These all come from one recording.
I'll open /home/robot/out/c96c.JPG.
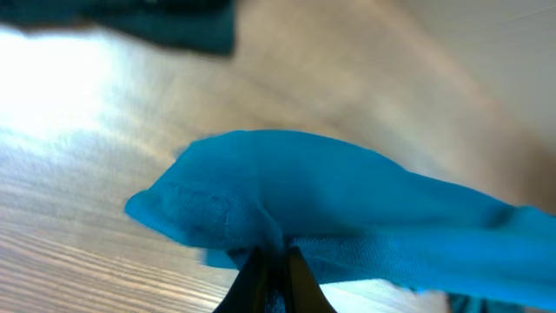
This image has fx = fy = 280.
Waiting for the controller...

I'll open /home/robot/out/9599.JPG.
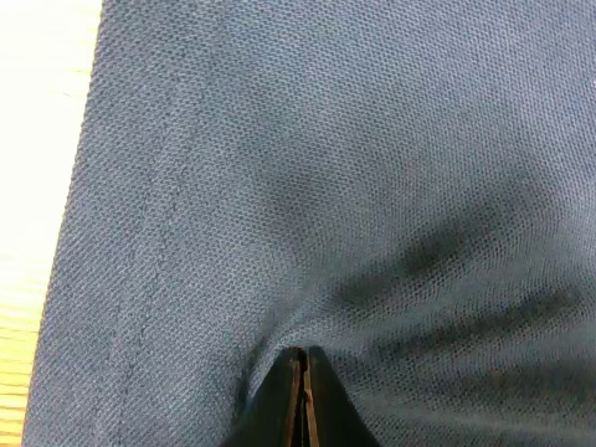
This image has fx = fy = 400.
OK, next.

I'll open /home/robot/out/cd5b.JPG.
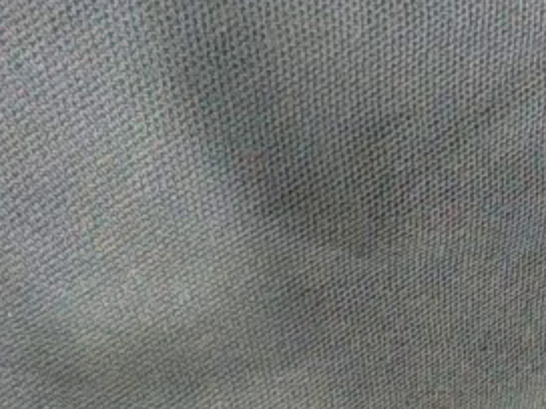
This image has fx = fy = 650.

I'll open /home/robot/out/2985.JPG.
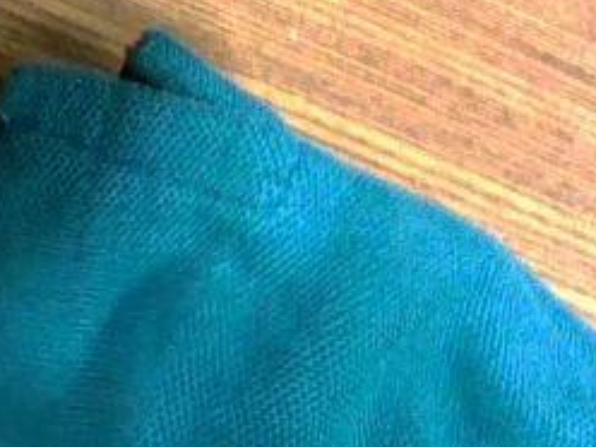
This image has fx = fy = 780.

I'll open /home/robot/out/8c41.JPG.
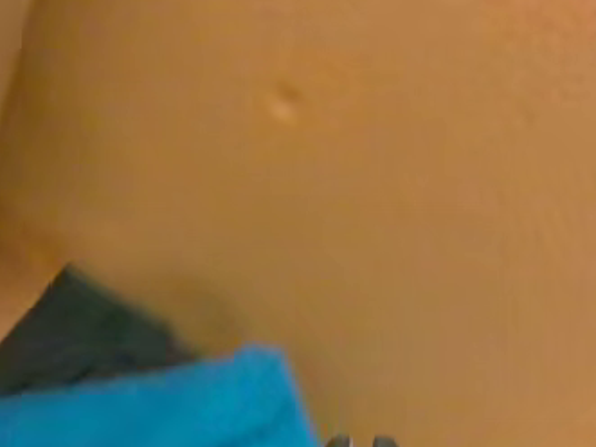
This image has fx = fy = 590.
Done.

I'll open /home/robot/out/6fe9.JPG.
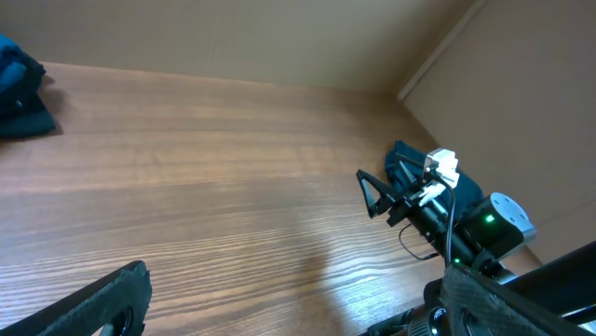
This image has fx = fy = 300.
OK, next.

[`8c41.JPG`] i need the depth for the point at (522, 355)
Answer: 288 mm
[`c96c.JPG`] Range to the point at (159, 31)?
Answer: 301 mm
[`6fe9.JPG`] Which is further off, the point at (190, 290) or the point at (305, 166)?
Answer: The point at (305, 166)
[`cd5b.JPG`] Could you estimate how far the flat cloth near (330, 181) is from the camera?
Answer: 104 mm
